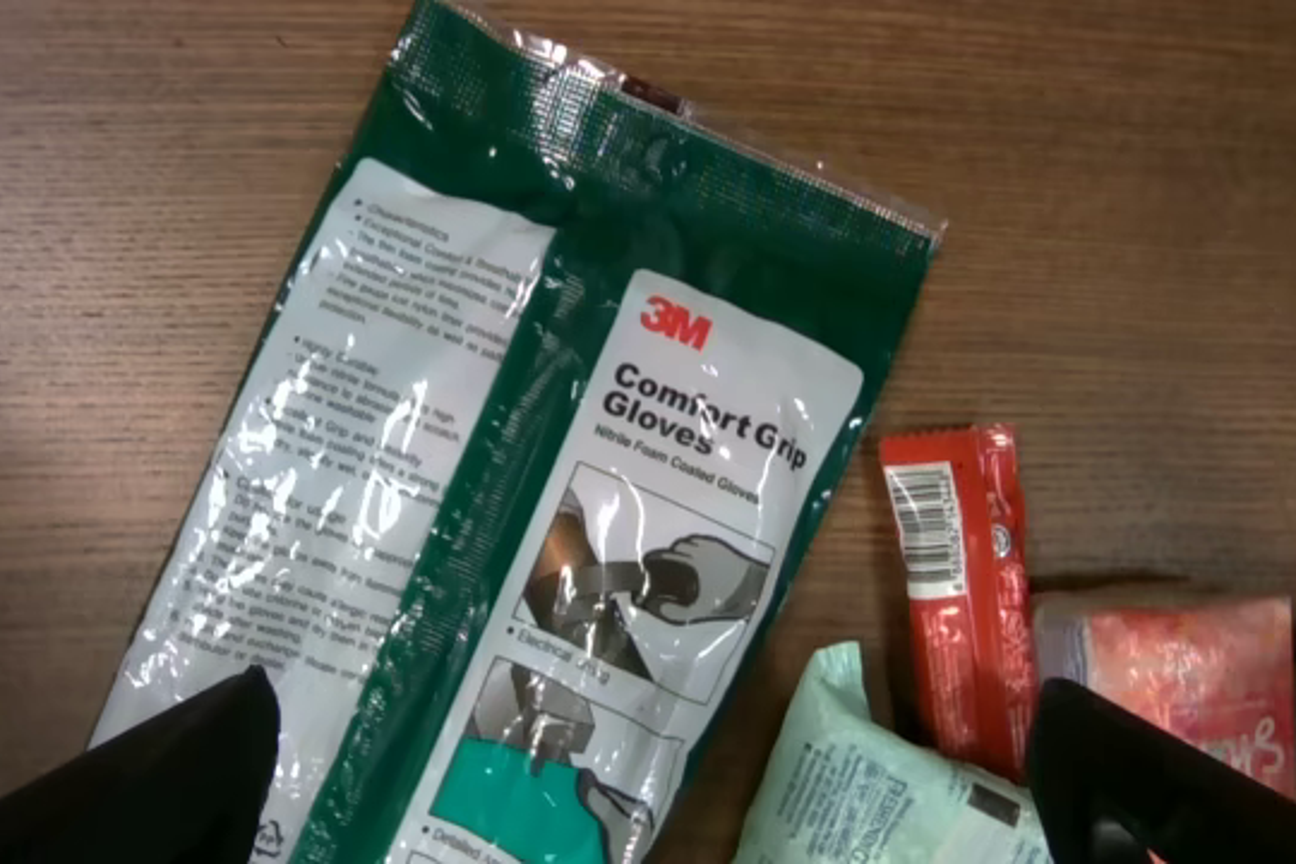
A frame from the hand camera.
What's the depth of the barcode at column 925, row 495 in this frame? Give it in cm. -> 18.7
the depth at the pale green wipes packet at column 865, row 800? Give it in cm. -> 15.9
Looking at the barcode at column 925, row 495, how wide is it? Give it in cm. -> 1.5
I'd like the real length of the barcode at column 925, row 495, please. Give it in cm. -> 3.1
